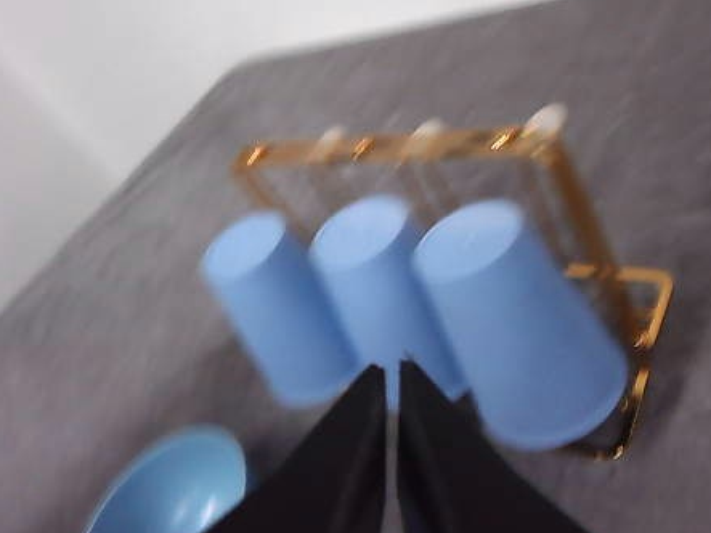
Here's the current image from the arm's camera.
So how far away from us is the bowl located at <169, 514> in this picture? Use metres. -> The bowl located at <169, 514> appears at a camera distance of 0.48 metres.
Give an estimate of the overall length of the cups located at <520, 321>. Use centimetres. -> The longest side of the cups located at <520, 321> is approximately 13 centimetres.
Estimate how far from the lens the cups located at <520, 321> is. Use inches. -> In camera coordinates, the cups located at <520, 321> has a depth of 13 inches.
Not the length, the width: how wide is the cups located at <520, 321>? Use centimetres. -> To grasp the cups located at <520, 321>, the gripper must open about 7 centimetres.
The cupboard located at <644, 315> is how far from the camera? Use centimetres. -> Along the camera's viewing axis, the cupboard located at <644, 315> is 44 centimetres out.
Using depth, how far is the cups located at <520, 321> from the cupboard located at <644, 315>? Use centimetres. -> The cups located at <520, 321> and the cupboard located at <644, 315> are 14 centimetres apart.
